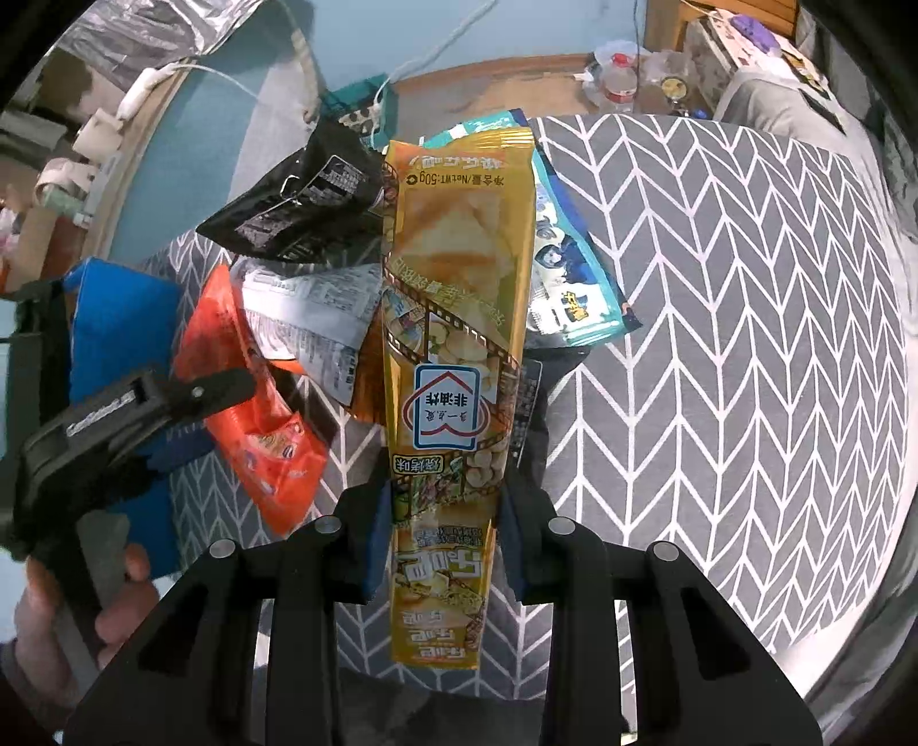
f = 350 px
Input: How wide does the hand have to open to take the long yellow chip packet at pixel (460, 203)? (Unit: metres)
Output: 0.033 metres.
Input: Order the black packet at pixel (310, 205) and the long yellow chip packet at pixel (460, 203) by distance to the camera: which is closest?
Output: The long yellow chip packet.
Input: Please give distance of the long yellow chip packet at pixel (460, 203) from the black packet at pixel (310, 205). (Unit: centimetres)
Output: 9.4 centimetres.
